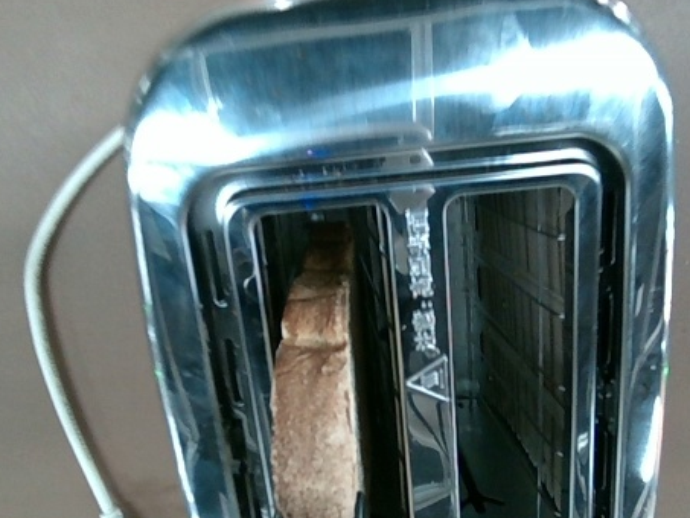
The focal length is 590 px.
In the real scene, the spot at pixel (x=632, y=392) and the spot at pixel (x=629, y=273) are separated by 3.8 cm, point to point.
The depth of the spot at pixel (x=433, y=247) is 16.1 cm.
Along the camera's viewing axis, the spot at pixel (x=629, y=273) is 16.4 cm out.
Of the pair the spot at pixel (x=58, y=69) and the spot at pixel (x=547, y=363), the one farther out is the spot at pixel (x=58, y=69).
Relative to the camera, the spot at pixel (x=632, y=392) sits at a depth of 17.2 cm.
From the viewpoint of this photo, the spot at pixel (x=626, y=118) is 15.4 cm away.
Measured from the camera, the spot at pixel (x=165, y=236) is 15.8 cm away.
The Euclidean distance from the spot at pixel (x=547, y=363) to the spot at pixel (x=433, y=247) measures 6.4 cm.
